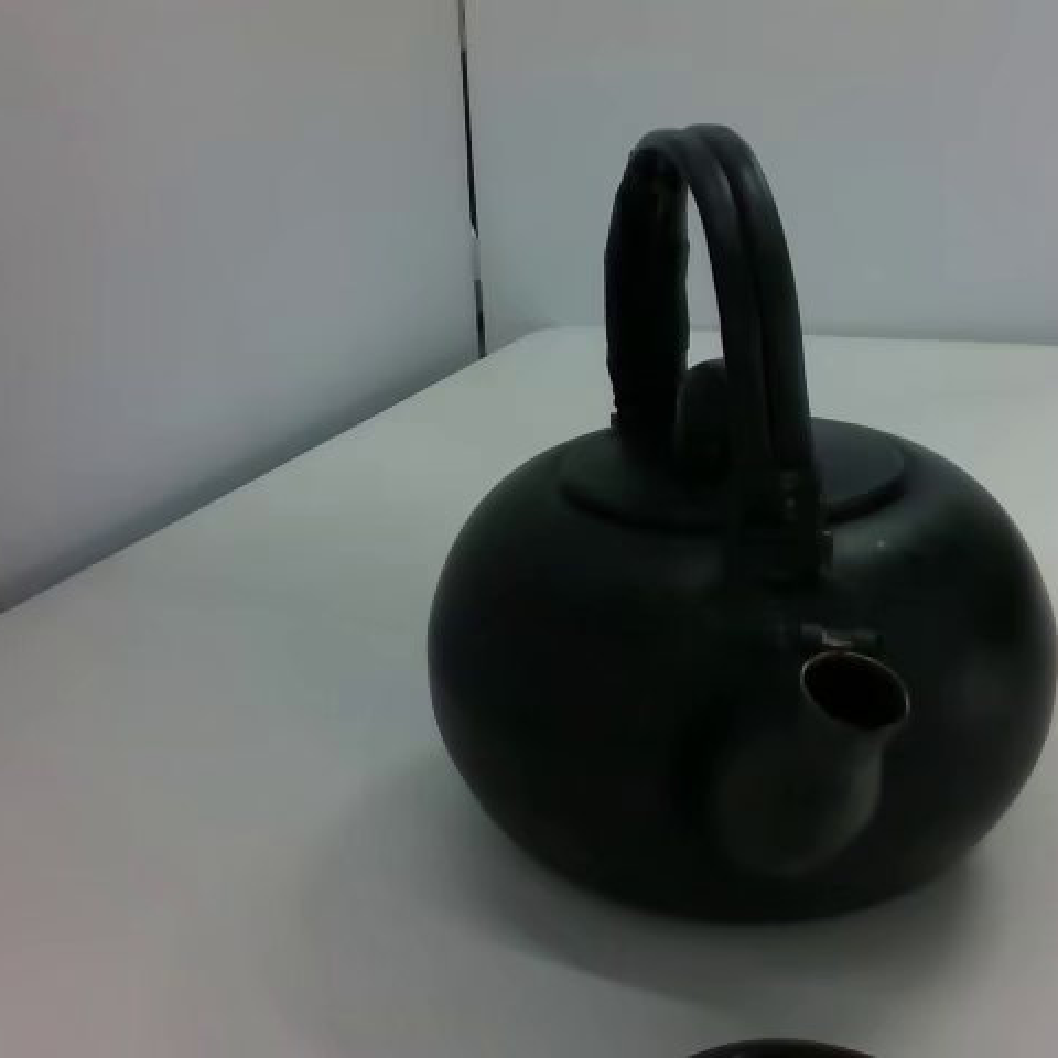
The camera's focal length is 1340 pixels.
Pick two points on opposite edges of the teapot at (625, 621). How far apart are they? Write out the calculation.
Real size ≈ 11.6 cm
Opposite edges: (448, 746), (891, 434)
Size in pixels = √((891 - 448)² + (746 - 434)²) = 542 px
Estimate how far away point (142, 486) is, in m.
0.552
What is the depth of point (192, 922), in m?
0.297
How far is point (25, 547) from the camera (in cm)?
49.9
